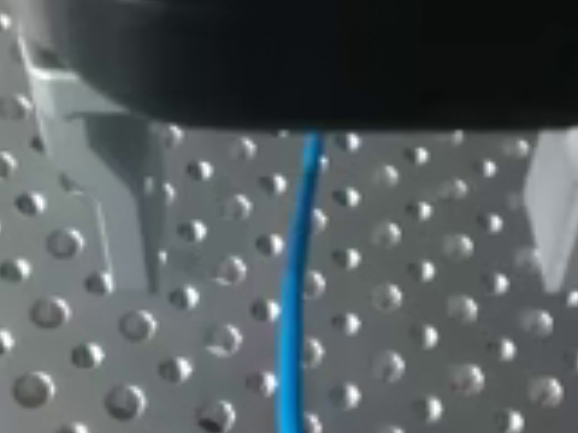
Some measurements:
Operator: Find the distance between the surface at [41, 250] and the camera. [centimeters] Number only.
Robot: 25.9
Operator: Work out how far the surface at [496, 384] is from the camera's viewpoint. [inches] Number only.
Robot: 10.5
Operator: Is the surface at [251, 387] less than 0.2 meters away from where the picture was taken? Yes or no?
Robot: no
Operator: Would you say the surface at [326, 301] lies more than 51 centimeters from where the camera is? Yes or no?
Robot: no
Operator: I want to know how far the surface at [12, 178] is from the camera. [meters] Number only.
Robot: 0.270
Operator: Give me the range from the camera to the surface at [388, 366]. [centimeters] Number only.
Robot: 26.6
